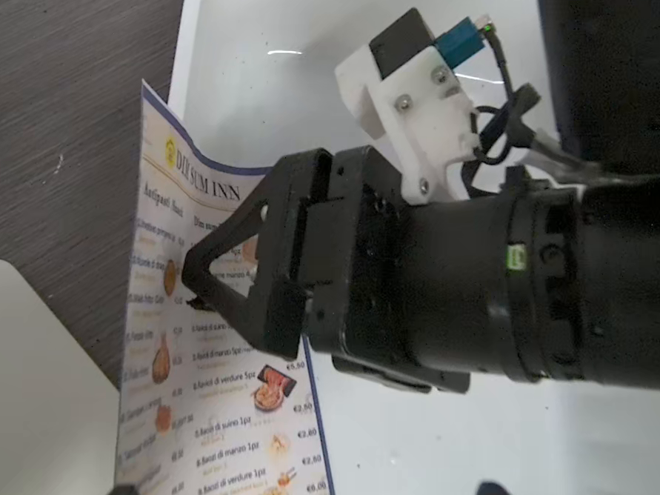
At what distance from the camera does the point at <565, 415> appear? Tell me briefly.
Roughly 28.7 centimeters.

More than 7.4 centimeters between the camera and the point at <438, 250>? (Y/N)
Y

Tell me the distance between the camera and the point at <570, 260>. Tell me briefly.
It's about 13.8 centimeters away.

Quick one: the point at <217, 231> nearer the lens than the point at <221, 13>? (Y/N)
Y

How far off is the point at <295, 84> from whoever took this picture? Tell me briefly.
That's 31.4 centimeters.

